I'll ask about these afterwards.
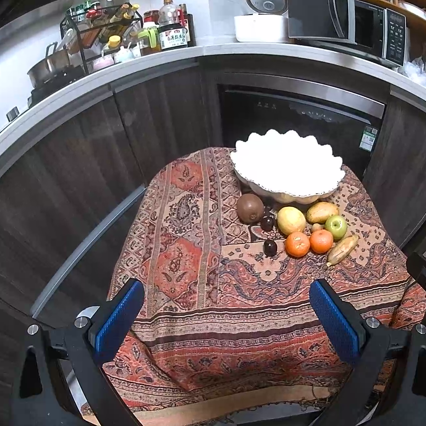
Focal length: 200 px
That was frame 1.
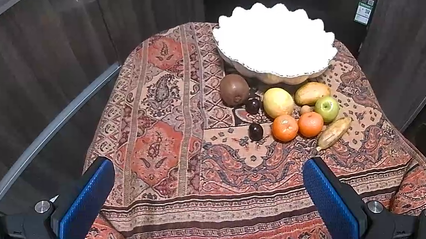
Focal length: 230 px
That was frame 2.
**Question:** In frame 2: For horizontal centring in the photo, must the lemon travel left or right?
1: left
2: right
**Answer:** 1: left

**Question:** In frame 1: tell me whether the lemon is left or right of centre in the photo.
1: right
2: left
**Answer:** 1: right

